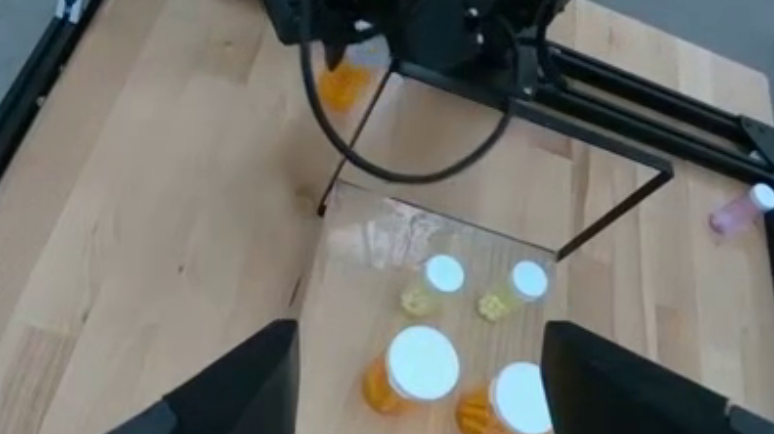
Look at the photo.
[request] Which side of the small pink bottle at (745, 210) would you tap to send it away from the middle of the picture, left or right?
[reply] left
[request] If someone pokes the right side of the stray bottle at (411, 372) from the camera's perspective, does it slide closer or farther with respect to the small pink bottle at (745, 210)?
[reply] farther
